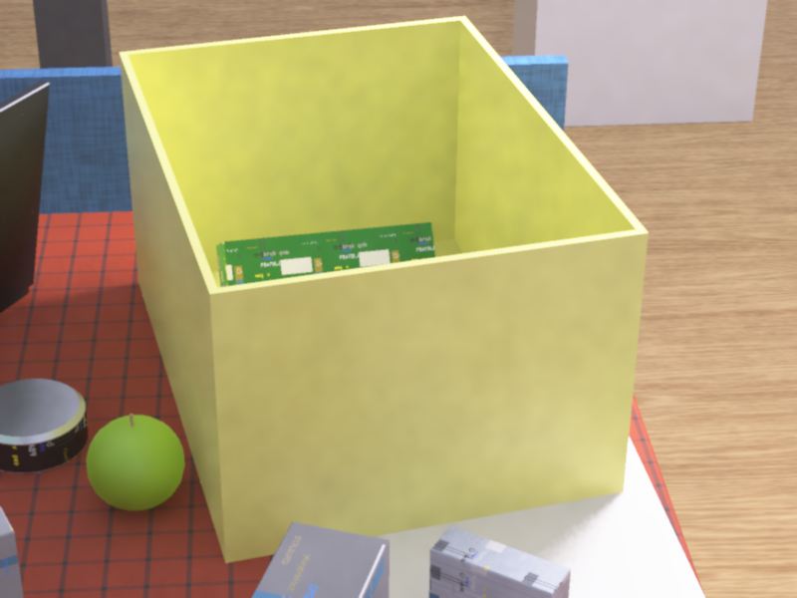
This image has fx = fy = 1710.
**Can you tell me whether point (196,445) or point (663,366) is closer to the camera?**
Point (196,445).

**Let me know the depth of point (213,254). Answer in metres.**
Around 1.52 meters.

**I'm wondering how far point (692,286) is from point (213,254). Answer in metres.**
Around 1.67 meters.

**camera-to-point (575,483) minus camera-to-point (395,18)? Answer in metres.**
Around -2.86 meters.

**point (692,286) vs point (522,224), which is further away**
Point (692,286).

